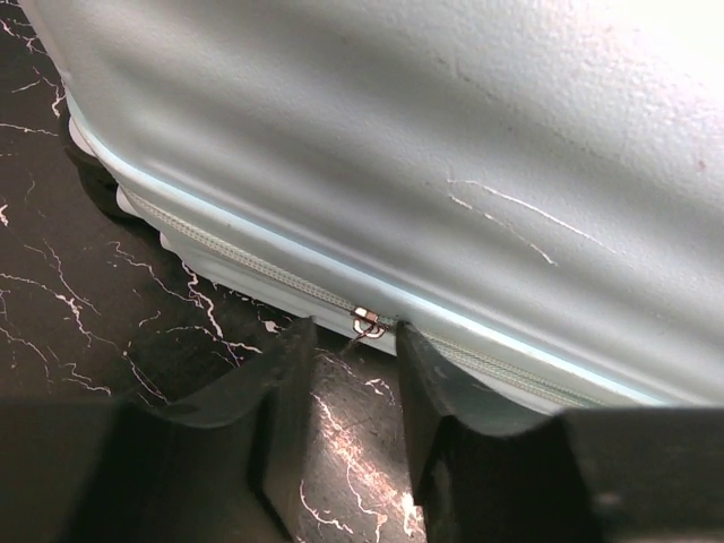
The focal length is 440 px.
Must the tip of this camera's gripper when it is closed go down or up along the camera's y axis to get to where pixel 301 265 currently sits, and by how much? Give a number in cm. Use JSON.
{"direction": "up", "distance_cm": 2.3}

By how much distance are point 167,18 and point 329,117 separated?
33 mm

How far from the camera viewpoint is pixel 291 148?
9.5cm

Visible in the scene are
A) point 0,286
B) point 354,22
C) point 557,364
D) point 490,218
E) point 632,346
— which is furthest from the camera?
point 0,286

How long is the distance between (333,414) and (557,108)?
0.225m

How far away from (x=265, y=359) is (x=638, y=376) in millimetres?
105

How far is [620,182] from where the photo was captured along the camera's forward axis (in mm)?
71

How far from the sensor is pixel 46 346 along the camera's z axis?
0.233 metres

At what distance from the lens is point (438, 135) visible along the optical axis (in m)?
0.077

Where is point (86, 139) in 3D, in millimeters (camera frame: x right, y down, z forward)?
(-78, -38, 122)

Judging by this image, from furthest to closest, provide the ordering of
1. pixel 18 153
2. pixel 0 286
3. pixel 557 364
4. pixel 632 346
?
1. pixel 18 153
2. pixel 0 286
3. pixel 557 364
4. pixel 632 346

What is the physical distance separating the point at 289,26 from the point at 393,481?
0.245 m

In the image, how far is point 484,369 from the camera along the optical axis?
158 mm

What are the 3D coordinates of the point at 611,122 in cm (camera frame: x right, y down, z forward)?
(3.6, -2.2, 6.3)

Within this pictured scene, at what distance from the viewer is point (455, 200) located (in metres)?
0.089

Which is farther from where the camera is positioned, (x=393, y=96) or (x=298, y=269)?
(x=298, y=269)

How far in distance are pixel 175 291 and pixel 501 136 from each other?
228mm

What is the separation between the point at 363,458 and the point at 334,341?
7.0 centimetres

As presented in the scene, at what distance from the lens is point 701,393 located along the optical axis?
12.2 centimetres

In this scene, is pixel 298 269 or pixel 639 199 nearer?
pixel 639 199

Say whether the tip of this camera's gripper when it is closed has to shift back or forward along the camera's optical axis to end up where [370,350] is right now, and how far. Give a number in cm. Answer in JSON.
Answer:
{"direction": "forward", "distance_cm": 12.3}

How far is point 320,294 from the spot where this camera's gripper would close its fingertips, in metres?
0.020

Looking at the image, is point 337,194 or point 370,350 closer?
point 337,194

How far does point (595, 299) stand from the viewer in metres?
0.101

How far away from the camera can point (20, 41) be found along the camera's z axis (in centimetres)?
27.4

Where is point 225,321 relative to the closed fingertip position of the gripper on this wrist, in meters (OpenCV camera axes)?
(-0.079, 0.008, 0.108)

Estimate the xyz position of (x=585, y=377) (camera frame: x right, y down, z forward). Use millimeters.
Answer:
(68, 31, 135)
